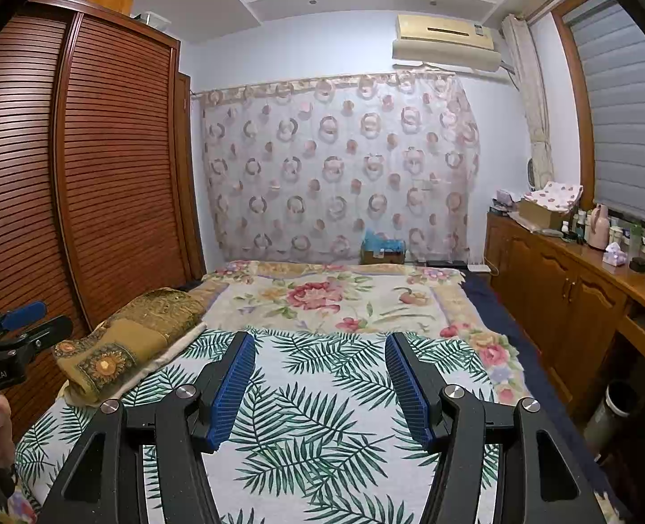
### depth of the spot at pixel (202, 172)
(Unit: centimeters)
212 centimeters

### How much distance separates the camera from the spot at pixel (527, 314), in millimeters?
1360 millimeters

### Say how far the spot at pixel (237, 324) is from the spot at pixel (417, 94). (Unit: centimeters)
197 centimeters

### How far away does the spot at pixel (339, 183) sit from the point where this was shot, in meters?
2.05 meters

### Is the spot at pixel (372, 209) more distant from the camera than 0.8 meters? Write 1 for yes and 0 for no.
1

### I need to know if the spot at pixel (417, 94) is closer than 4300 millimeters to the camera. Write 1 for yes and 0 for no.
1

